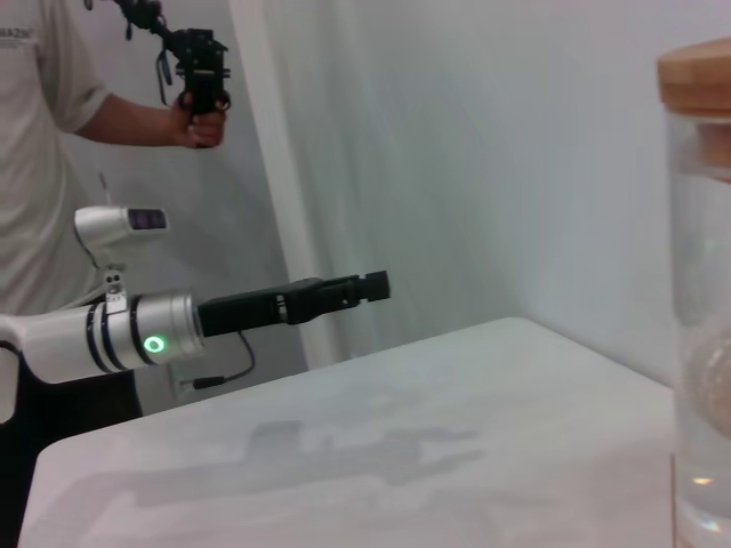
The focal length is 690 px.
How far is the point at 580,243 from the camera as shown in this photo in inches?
29.95

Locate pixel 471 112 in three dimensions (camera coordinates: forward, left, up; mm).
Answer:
(907, -128, 213)

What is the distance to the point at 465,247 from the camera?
1.010 m

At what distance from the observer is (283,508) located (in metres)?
0.566

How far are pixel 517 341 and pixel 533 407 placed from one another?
0.521 ft

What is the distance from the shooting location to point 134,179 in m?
1.775

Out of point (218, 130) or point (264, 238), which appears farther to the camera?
point (264, 238)

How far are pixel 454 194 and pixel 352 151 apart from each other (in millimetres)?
403

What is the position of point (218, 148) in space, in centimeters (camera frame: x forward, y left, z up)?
(178.4, 39.7, 32.5)

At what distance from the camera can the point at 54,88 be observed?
1.159 m

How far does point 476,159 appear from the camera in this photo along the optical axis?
923 millimetres

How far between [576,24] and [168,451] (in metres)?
0.579

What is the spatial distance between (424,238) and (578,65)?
486mm

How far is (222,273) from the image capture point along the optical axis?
1.861 m

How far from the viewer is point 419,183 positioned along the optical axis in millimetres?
1105

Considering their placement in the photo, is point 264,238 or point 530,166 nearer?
point 530,166

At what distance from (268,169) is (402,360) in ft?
3.609

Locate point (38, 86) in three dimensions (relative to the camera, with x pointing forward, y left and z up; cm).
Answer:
(110.7, 53.1, 30.0)

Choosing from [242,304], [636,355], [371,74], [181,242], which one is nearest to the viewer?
[242,304]

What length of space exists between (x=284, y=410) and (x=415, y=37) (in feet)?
1.905

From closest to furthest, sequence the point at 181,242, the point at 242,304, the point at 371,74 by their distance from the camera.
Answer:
the point at 242,304, the point at 371,74, the point at 181,242

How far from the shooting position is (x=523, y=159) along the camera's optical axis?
2.698 feet

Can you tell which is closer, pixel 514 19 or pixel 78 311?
pixel 78 311
